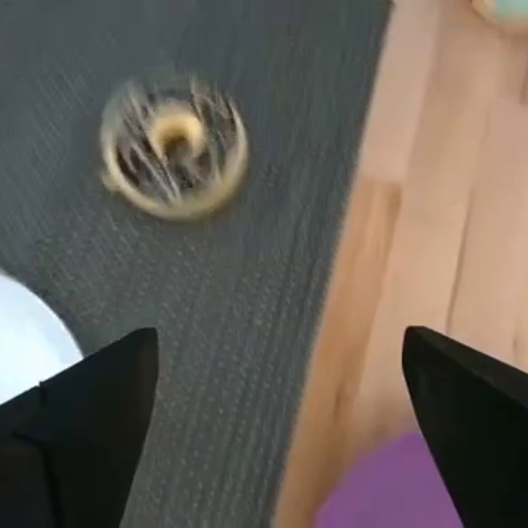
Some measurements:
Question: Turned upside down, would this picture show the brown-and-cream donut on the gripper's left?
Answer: No

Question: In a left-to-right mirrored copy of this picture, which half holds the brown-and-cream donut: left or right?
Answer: Right

